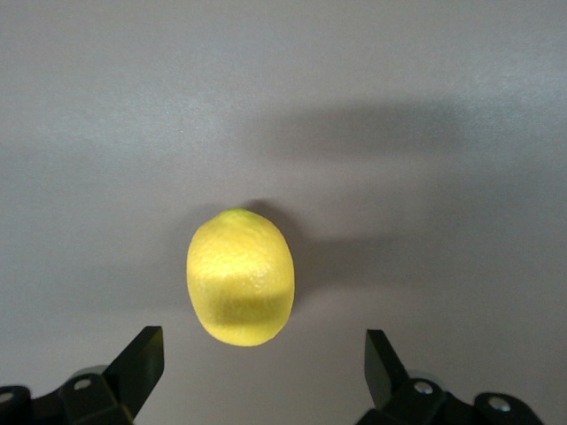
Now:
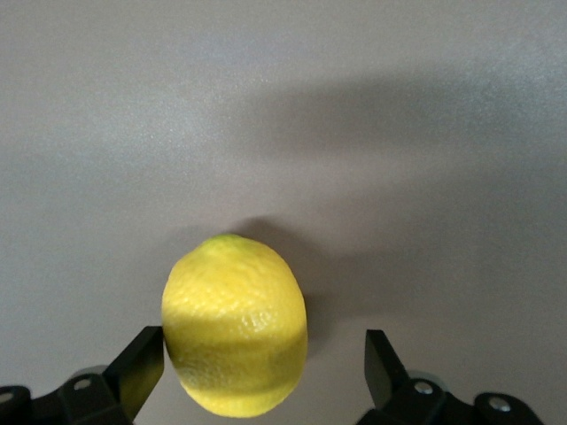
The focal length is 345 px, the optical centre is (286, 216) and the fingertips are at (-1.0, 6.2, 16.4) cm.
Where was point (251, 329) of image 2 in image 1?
[255, 274]
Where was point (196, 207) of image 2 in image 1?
[212, 188]
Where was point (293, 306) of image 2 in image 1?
[285, 262]
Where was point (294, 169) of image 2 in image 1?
[291, 163]
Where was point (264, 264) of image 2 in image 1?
[266, 230]
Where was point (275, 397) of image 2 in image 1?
[270, 328]
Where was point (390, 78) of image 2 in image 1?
[365, 99]
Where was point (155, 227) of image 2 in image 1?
[178, 202]
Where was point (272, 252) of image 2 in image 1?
[271, 224]
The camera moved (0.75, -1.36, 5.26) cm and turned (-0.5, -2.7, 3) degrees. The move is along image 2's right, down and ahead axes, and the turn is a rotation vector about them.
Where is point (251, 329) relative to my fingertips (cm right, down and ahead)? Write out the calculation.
Same point in image 1: (255, 274)
Lens distortion: small
With the camera's turn undone = (255, 274) rotated by (0.5, 2.7, -3) degrees = (274, 272)
Parallax in y = 272 - 329 = -57 px
Pixels from centre = 272 - 216 = 56 px
Depth = (focal length * move down - pixels from centre * move ahead) / parallax = (345 * (-1.36) - 56 * 5.26) / (-57) = (-469.2 - 294.56) / (-57) = -763.76 / (-57) = 13.4 cm
Right of the camera = (x - centre x) * depth / focal length = (251 - 286) * 13.4 / 345 = -1.4 cm
Down from the camera = (y - centre y) * depth / focal length = (329 - 216) * 13.4 / 345 = 4.4 cm
From the fingertips = (right, down, depth) - fingertips = (-1.4, 4.4, 13.4) - (-1.0, 6.2, 16.4) = (-0.4, -1.8, -3.0) cm
If I closed now, would that point be between the fingertips? no
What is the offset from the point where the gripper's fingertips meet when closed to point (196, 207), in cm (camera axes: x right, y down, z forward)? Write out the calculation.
Same point in image 1: (212, 188)
Lens distortion: small
With the camera's turn undone = (212, 188) rotated by (0.5, 2.7, -3) degrees = (227, 189)
Parallax in x = 227 - 196 = 31 px
Pixels from centre = 227 - 286 = -59 px
Depth = (focal length * move right - pixels from centre * move ahead) / parallax = (345 * 0.75 - (-59) * 5.26) / 31 = (258.75 - (-310.34)) / 31 = 569.09 / 31 = 18.4 cm
Right of the camera = (x - centre x) * depth / focal length = (196 - 286) * 18.4 / 345 = -4.8 cm
Down from the camera = (y - centre y) * depth / focal length = (207 - 216) * 18.4 / 345 = -0.5 cm
From the fingertips = (right, down, depth) - fingertips = (-4.8, -0.5, 18.4) - (-1.0, 6.2, 16.4) = (-3.8, -6.7, 2.0) cm
If I closed now, would that point be between the fingertips? no
